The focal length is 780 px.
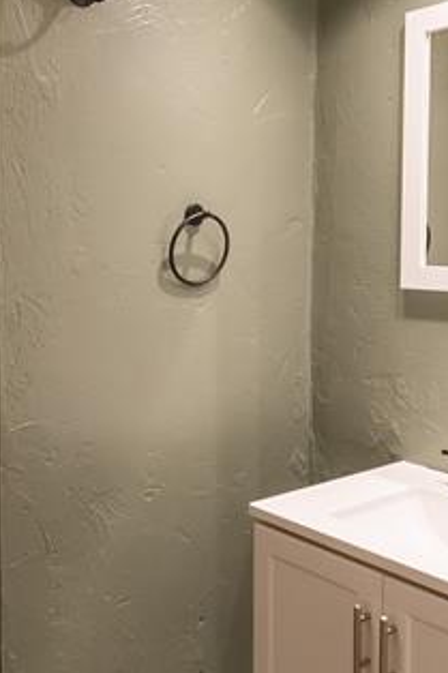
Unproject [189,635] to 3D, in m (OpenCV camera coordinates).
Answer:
(-0.08, 0.69, 1.80)

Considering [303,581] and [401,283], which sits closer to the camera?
[303,581]

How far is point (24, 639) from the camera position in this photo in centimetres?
151

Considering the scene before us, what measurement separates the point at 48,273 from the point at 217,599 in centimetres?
89

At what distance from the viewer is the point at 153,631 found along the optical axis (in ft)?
5.65

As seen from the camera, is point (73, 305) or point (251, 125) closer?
point (73, 305)

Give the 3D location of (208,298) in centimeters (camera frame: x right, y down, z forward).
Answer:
(-4, -9, 177)

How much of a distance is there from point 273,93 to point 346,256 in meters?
0.43

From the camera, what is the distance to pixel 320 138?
77.1 inches

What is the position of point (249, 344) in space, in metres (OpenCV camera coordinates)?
(0.06, 0.02, 1.87)

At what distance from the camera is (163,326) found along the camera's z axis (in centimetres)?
168

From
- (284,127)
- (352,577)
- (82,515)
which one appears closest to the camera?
(352,577)

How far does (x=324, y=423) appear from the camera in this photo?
6.56 feet

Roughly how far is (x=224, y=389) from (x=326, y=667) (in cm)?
66

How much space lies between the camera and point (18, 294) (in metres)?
1.44

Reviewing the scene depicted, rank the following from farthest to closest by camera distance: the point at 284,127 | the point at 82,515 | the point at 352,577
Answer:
1. the point at 284,127
2. the point at 82,515
3. the point at 352,577

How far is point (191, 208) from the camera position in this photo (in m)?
1.71

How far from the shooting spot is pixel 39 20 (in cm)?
142

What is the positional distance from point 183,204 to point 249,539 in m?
0.83

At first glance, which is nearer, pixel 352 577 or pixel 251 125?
pixel 352 577

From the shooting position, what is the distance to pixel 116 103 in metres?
1.56

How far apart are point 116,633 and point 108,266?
0.78 m

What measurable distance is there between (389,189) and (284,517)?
0.82m
